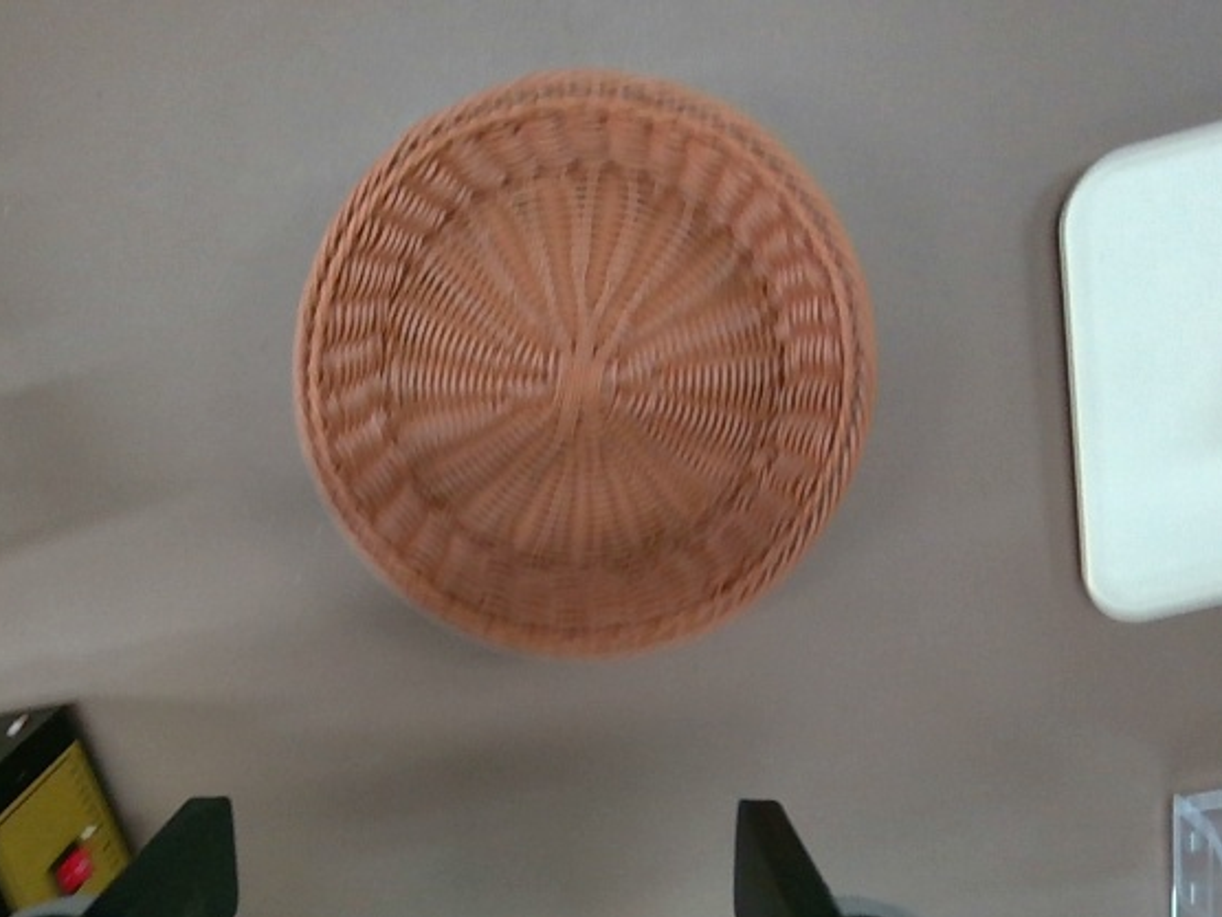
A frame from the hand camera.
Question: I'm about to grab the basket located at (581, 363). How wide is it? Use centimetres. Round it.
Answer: roughly 29 cm

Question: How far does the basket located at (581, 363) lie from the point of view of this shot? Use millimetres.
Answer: roughly 470 mm

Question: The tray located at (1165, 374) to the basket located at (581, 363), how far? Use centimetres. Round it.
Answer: roughly 33 cm

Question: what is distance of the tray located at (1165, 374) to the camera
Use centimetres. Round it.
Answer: roughly 48 cm

